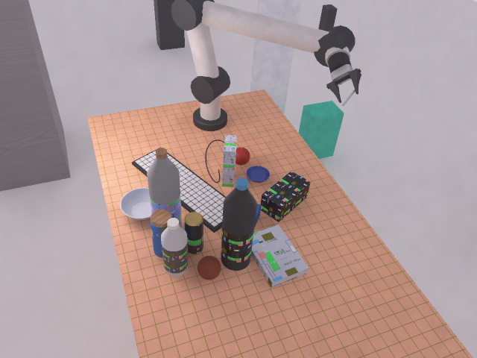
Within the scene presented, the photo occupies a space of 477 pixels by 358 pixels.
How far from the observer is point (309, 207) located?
1443 millimetres

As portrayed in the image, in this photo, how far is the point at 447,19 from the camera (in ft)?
16.122

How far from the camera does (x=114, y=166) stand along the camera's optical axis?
5.047 ft

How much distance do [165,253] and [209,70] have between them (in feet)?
2.426

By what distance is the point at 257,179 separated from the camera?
152.5cm

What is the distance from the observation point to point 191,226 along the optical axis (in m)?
1.187

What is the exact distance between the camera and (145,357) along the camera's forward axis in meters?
1.043

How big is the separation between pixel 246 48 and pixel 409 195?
218.2 centimetres

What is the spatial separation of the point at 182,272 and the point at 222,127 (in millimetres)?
705

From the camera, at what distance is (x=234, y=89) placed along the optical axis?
11.651 ft

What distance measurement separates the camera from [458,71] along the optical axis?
4.011 metres

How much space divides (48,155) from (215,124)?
51.55 inches

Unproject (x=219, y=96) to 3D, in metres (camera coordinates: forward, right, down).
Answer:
(1.666, -0.073, -0.318)

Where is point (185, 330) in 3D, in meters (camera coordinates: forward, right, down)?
(1.099, -0.136, 0.387)

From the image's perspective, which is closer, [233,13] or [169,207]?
[169,207]

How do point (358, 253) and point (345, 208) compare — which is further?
point (345, 208)

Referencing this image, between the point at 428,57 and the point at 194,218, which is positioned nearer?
the point at 194,218

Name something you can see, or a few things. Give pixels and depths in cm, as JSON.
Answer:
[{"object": "bottle", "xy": [165, 185], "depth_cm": 115.6}]
